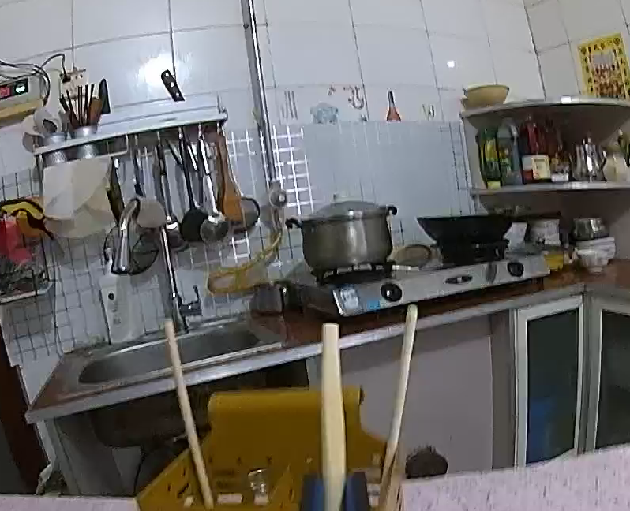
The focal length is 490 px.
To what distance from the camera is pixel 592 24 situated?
1.664 m

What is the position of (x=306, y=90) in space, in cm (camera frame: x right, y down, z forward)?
(-3.1, -58.0, 162.9)

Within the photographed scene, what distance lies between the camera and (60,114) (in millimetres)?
1291

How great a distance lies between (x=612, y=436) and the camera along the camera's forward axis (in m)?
1.268

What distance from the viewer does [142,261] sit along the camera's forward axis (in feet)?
4.607

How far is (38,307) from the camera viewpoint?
1.337 meters

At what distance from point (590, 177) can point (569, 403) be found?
828 mm

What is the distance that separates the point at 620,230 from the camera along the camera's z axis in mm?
1724

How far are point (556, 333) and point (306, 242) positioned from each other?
0.775 m

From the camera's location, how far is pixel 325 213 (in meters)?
1.286

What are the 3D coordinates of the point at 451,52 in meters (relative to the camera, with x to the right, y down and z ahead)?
(0.545, -0.867, 1.846)

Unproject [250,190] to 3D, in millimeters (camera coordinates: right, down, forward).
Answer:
(-205, -214, 1556)

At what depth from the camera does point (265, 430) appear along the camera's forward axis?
30.2cm

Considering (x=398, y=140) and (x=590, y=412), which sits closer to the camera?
(x=590, y=412)

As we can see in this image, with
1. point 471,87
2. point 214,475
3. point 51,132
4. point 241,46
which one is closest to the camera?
point 214,475

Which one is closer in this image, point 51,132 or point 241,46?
point 51,132

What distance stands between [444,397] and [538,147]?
1.044 m

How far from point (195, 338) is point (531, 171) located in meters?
1.321

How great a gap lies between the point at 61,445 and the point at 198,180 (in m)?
0.852

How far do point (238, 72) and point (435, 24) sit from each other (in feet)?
2.799

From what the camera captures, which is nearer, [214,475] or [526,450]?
[214,475]

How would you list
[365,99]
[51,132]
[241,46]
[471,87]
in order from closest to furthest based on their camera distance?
1. [51,132]
2. [241,46]
3. [365,99]
4. [471,87]

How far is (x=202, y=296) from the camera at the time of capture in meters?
1.456
